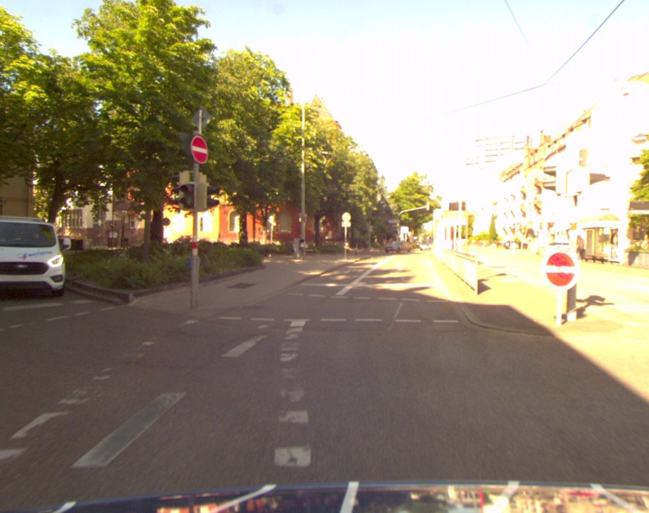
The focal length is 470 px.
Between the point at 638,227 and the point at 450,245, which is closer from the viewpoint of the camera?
the point at 450,245

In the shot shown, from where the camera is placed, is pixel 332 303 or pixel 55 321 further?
pixel 332 303

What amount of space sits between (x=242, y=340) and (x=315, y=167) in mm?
28610

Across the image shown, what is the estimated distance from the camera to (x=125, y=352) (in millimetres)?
7153

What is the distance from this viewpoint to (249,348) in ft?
24.4

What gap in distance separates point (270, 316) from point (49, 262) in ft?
18.7

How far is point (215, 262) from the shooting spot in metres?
18.1

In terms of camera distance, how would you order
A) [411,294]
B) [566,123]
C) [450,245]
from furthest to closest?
[566,123]
[450,245]
[411,294]

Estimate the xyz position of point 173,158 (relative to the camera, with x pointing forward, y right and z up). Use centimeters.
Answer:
(1632, -502, 333)

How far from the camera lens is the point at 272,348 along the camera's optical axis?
7376mm

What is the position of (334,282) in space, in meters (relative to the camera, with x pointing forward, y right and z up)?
(17.83, 0.46, -0.97)

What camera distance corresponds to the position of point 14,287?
11257 millimetres

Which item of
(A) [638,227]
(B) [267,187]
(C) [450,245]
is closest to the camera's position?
(C) [450,245]

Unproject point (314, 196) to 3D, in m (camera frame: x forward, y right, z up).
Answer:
(37.75, -0.59, 4.85)

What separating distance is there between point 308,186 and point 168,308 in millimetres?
25432

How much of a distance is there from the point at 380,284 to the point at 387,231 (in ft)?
168

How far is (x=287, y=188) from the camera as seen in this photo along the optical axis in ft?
120

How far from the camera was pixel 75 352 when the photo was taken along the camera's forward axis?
709 cm

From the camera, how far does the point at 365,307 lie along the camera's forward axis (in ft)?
40.0

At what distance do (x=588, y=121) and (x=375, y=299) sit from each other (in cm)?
5795

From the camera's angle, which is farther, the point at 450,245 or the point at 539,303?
the point at 450,245

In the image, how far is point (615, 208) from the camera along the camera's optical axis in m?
54.0

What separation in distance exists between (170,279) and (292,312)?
15.4 ft
